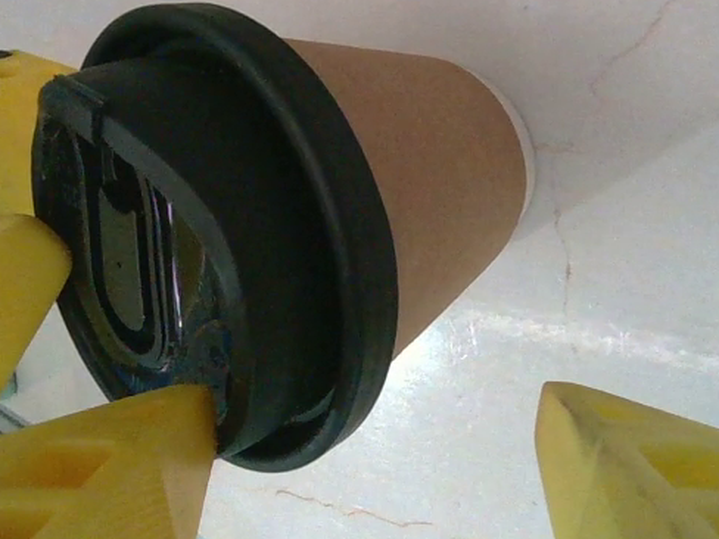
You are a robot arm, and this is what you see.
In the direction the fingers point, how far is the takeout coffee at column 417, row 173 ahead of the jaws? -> Along where the gripper points, the separation between its tips and the takeout coffee at column 417, row 173 is 0.024m.
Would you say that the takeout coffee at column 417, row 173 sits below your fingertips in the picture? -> No.
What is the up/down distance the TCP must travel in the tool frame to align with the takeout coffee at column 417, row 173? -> Viewed through the wrist-mounted camera, the takeout coffee at column 417, row 173 is displaced vertically from the gripper's boresight by 0.031m up.
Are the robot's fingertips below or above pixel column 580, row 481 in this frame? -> The robot's fingertips appear above pixel column 580, row 481 in the frame.
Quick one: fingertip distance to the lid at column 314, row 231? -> Distance from the claw tips to the lid at column 314, row 231 is estimated at 0.033m.
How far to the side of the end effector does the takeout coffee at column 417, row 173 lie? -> The lateral shift required before the jaws line up with the takeout coffee at column 417, row 173 is 0.007m to the right.
